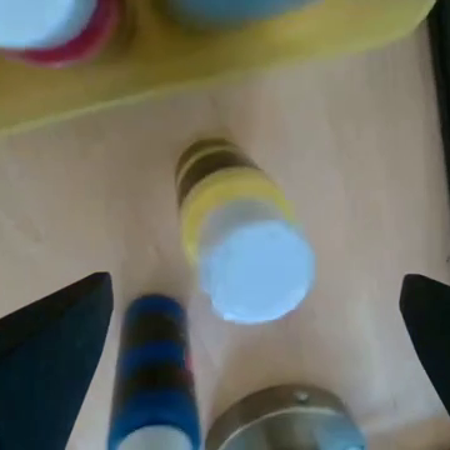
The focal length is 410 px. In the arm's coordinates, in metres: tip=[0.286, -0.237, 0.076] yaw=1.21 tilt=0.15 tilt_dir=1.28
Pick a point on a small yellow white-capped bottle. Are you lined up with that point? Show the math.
Small yellow white-capped bottle: pixel (248, 255)
Spot straight below the gripper: (262, 291)
Offset right in the image ≈ -0.007 m
Offset up in the image ≈ 0.016 m
Image right, in the arm's axes = (cos(yaw), sin(yaw)) = (cos(1.21), sin(1.21)) = (0.353, 0.936)
Image up, in the arm's axes = (-sin(yaw), cos(yaw)) = (-0.936, 0.353)
Move = offset right * image right + offset up * image up = -0.007 * (0.353, 0.936) + 0.016 * (-0.936, 0.353) = (-0.017, -0.001) m
Goal = tip + move = (0.286, -0.237) + (-0.017, -0.001) = (0.269, -0.238) m
Length of the move = sqrt((-0.017)^2 + (-0.001)^2) = 0.017 m
Lined up (within 0.02 m)? 0.017 < 0.02, so yes
